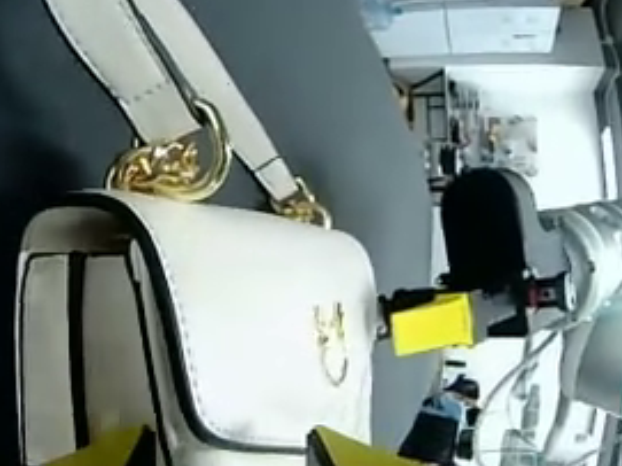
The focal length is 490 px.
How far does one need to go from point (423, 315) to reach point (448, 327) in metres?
0.014

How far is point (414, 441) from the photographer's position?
4.107 m

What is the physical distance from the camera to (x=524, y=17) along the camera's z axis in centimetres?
406.5

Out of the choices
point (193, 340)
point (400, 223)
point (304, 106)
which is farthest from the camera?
point (400, 223)

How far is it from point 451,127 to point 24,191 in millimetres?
5659

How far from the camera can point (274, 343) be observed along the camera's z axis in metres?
0.138

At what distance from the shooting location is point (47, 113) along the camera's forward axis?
0.405ft

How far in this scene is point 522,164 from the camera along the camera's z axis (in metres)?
5.490

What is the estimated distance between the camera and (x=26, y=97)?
116 millimetres

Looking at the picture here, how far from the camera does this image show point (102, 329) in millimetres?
102

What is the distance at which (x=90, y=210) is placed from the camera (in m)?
0.096

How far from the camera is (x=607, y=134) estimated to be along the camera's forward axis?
16.662ft

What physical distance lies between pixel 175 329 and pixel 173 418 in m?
0.020

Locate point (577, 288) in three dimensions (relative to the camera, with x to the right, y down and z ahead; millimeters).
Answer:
(210, 39, 338)

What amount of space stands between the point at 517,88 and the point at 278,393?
5.923 m

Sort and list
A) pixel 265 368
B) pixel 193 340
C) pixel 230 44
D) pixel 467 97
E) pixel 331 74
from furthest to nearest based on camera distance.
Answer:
1. pixel 467 97
2. pixel 331 74
3. pixel 230 44
4. pixel 265 368
5. pixel 193 340

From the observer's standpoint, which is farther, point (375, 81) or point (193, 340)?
point (375, 81)

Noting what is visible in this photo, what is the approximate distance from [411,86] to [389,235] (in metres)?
5.237

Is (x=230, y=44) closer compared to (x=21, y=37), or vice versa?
(x=21, y=37)

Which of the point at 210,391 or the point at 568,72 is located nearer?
the point at 210,391

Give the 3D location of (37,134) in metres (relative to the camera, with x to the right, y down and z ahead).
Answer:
(-0.076, -0.029, 0.120)

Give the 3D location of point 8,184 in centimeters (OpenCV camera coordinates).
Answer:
(-7.9, -1.4, 11.0)

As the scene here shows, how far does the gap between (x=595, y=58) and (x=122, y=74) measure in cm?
605.9
